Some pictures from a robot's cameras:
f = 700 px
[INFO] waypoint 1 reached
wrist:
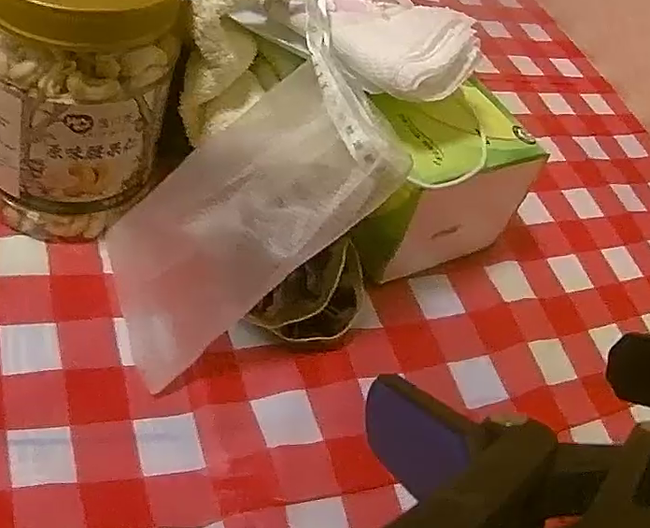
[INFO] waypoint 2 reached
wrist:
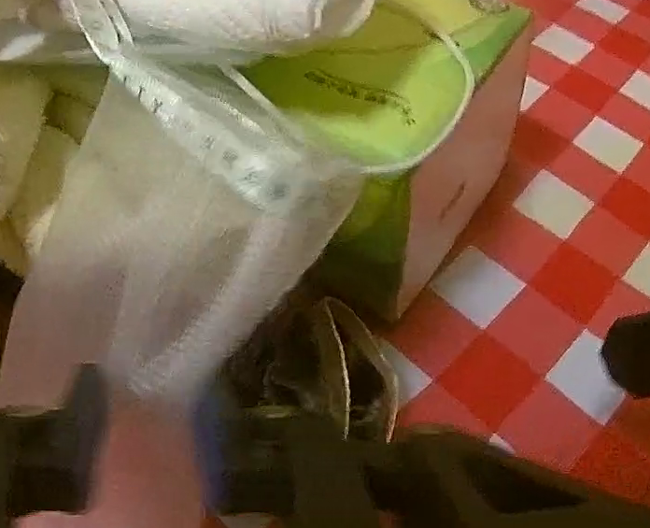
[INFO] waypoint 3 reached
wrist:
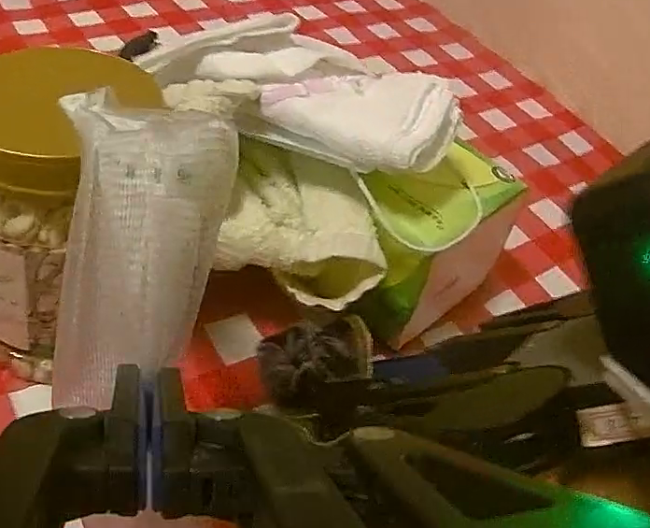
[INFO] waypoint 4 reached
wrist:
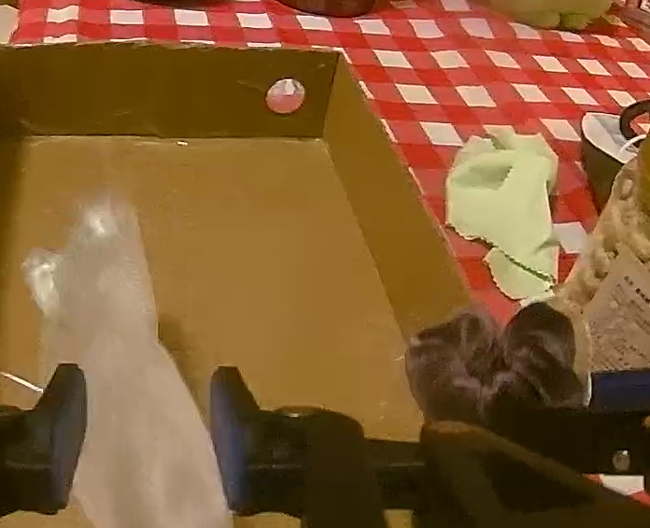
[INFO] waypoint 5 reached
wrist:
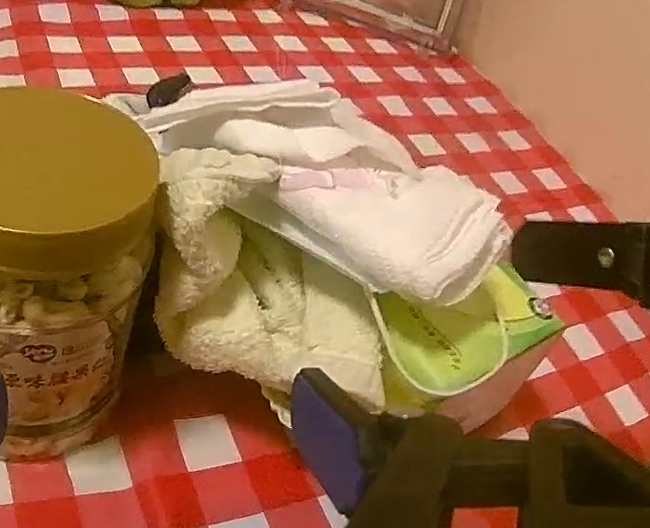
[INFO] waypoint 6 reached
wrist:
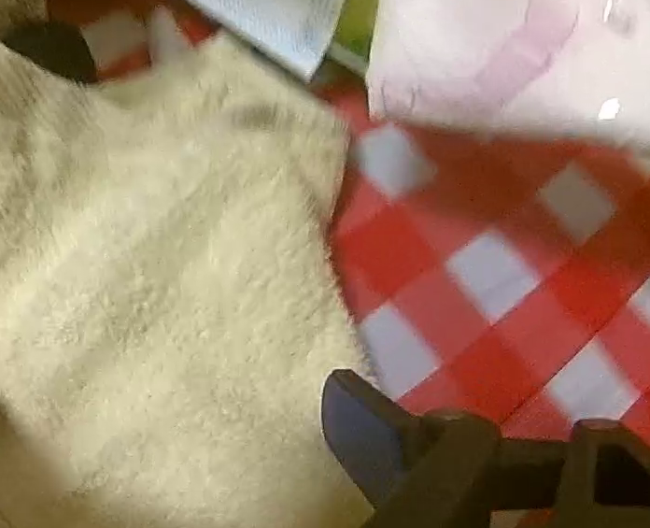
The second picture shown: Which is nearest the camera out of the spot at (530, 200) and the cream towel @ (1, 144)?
The cream towel @ (1, 144).

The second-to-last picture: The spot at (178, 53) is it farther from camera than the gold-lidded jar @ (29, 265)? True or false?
True.

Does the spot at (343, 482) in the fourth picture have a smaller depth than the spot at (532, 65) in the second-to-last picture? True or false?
True.

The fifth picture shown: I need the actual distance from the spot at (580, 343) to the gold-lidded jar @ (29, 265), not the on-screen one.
~37.9 centimetres.

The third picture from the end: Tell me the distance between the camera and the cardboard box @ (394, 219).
~35.4 centimetres.

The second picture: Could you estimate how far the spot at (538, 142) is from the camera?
~30.8 centimetres.

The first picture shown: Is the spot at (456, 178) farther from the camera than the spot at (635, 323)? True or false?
False.

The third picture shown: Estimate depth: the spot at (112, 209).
~15.2 centimetres.

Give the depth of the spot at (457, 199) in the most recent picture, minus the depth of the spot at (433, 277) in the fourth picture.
-5.5 centimetres.

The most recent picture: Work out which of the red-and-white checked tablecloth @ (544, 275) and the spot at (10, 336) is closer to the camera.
The spot at (10, 336).

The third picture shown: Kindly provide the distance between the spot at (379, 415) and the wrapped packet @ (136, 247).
~13.0 centimetres.

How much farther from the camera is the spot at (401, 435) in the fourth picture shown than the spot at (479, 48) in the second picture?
9.5 centimetres.

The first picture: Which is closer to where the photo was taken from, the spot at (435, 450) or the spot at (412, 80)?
The spot at (435, 450).

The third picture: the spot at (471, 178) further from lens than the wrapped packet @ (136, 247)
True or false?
True.

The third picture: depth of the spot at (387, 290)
~36.2 centimetres.

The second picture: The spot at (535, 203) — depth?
~28.5 centimetres.

